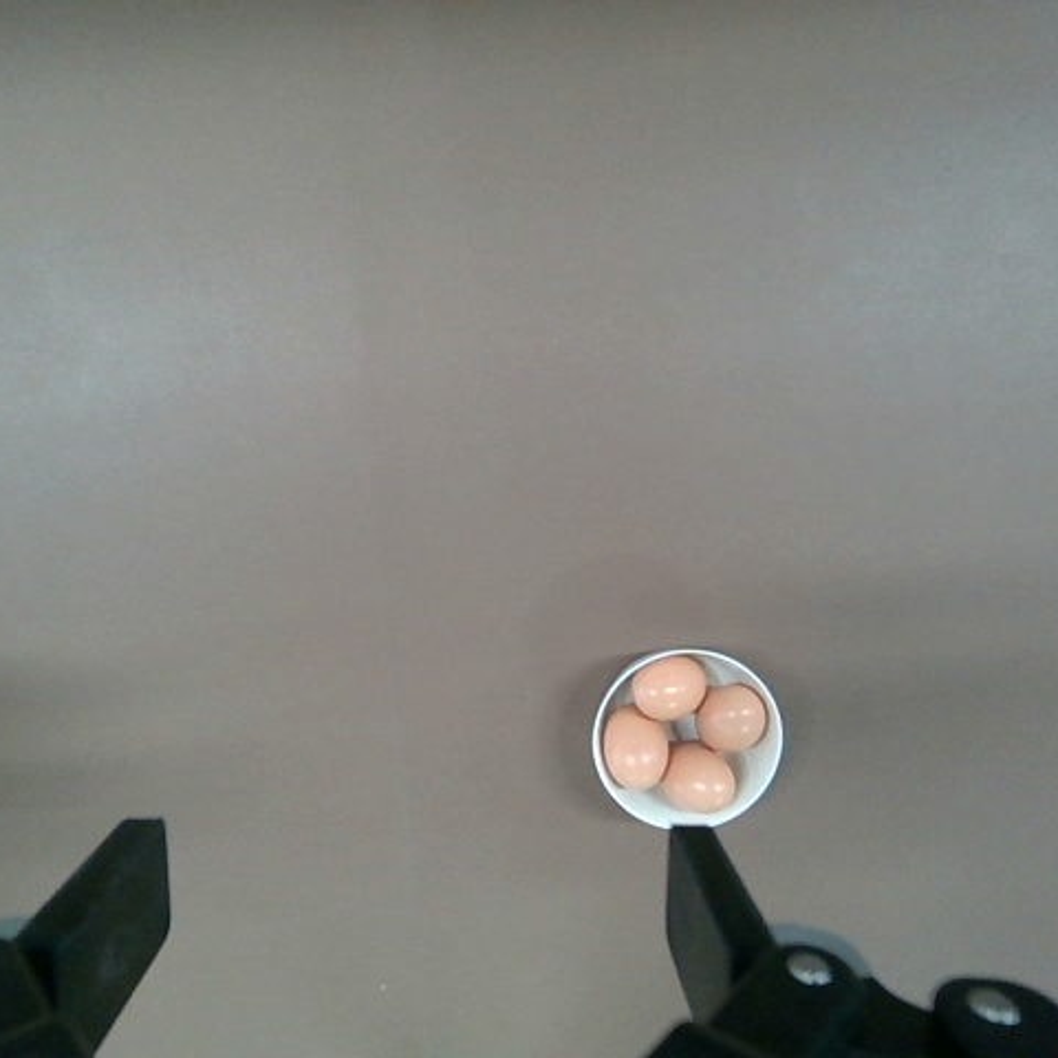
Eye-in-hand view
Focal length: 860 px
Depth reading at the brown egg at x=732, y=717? 533 mm.
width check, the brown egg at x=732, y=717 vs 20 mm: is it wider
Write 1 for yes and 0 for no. 1
